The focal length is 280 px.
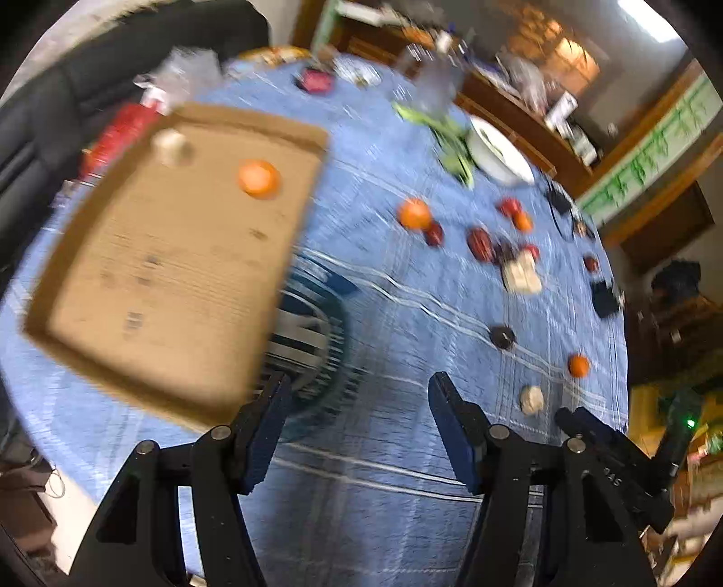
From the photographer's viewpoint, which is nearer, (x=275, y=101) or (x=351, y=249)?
(x=351, y=249)

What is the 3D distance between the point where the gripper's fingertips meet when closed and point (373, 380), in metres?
0.081

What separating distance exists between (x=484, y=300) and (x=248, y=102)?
41.4 cm

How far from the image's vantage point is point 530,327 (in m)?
0.295

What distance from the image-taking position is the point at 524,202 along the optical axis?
16.87 inches

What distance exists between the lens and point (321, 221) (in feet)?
0.823

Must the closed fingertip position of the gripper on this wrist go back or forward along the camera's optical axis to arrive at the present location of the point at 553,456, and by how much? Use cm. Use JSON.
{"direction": "back", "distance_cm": 7.0}

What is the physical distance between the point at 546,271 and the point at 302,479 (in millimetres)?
409

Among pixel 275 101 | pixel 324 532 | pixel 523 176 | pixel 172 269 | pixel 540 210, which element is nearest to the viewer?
pixel 324 532

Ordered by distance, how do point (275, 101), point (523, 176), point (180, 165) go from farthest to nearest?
point (523, 176)
point (275, 101)
point (180, 165)

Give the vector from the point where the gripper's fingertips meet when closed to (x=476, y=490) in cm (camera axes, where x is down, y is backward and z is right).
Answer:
(1.8, 7.0, 3.3)

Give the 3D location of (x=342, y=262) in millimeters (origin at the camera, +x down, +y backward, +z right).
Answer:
(-36, -241, -16)

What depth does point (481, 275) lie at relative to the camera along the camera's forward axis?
11.67 inches

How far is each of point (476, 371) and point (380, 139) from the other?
0.329 m

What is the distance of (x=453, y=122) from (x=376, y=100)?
0.500 ft

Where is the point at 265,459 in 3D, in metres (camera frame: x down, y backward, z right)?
(0.049, -0.073, -0.030)

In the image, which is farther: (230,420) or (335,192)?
(335,192)

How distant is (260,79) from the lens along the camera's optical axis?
1.085ft

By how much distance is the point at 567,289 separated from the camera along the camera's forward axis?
14.36 inches

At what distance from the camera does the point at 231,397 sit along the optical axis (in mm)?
168

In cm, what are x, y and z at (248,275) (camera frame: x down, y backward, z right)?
(-2.3, -20.6, -8.9)

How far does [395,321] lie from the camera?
9.21 inches

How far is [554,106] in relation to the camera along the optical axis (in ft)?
1.943

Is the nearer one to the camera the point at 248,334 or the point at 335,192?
the point at 248,334

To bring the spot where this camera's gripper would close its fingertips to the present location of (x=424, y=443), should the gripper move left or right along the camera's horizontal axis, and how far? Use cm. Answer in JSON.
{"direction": "right", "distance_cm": 5.2}

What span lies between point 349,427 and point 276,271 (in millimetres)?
133

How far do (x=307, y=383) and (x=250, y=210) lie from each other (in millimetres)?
160
